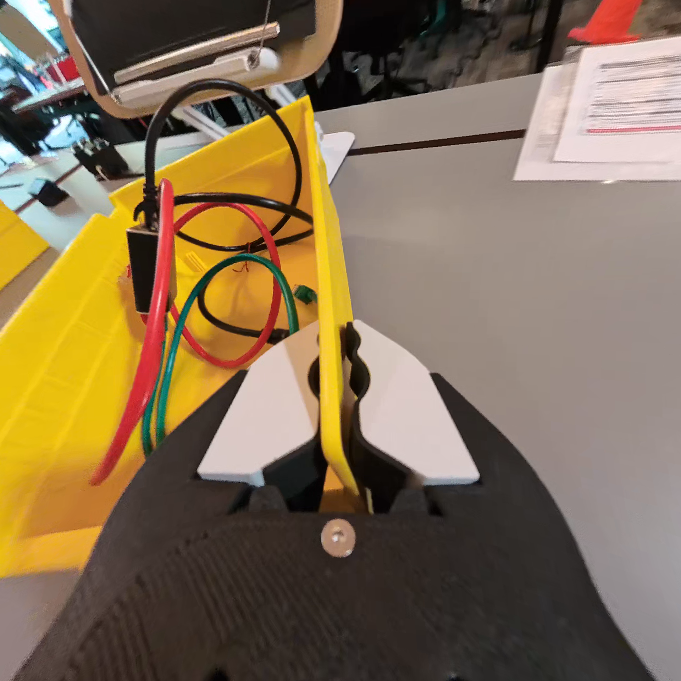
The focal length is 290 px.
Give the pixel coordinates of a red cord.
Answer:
(153, 350)

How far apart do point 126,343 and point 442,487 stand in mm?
261

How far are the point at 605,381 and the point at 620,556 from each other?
3.60 inches

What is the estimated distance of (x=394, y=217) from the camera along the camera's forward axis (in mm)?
310

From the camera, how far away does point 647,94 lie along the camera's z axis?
1.026 feet

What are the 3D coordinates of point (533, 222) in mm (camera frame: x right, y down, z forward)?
(174, -107, 257)

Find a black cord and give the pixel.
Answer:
(298, 166)

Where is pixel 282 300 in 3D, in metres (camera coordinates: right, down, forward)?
(-0.053, -0.037, 0.265)

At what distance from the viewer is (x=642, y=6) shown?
6.795 feet

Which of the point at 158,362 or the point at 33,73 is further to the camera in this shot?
the point at 33,73

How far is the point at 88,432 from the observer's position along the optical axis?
193mm

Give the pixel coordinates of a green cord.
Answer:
(289, 294)

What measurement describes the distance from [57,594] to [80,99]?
10.204ft

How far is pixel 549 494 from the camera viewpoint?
0.062 metres

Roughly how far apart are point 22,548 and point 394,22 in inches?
97.35

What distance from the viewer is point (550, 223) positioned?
0.252 metres

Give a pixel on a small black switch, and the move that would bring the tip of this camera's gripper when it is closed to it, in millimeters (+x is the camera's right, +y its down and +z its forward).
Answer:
(142, 272), offset (-120, -34, 27)

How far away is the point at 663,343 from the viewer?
177 mm

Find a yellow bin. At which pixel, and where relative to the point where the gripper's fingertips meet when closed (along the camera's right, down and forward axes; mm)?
(326, 228), offset (-7, -53, 8)

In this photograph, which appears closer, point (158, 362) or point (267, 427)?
point (267, 427)

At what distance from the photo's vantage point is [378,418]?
0.079 metres

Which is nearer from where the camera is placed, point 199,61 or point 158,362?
point 158,362
